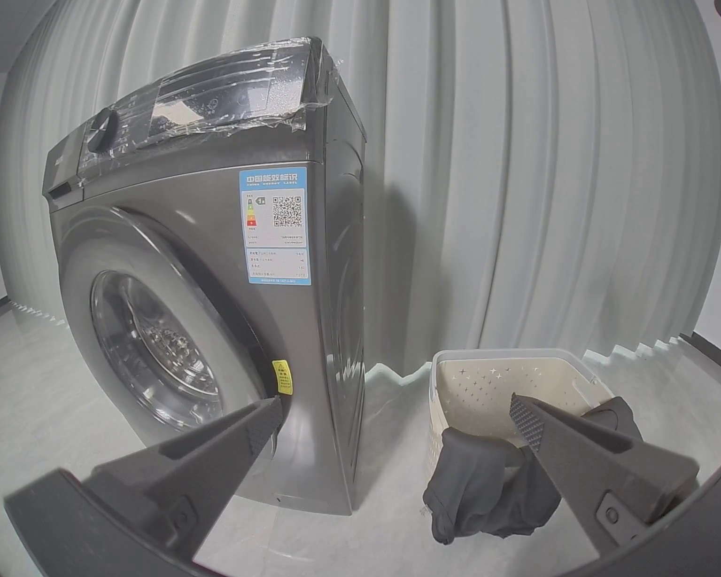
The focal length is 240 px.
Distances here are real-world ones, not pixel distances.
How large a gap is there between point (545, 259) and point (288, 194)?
3.056 ft

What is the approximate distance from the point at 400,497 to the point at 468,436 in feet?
1.201

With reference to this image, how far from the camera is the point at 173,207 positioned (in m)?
0.219

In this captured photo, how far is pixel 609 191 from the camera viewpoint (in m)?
0.593

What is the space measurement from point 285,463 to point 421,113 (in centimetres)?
87.6

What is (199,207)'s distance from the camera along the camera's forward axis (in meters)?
0.216

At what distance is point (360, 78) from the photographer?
55.0 cm

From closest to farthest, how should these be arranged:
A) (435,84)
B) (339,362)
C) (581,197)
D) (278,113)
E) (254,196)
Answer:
1. (278,113)
2. (254,196)
3. (339,362)
4. (435,84)
5. (581,197)

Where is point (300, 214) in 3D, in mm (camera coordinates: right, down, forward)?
(-54, -64, 210)

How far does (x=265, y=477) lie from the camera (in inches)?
15.86

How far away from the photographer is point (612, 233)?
2.052ft

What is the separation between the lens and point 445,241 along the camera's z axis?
79.2 cm

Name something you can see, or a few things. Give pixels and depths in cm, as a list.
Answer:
- basket [513, 382]: 53.7 cm
- machine [221, 293]: 24.6 cm

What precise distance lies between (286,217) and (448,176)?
674 millimetres

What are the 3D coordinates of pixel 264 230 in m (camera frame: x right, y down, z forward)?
(-0.090, -0.052, 0.218)

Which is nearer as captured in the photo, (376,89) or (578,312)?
(376,89)

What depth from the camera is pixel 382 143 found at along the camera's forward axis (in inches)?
26.59
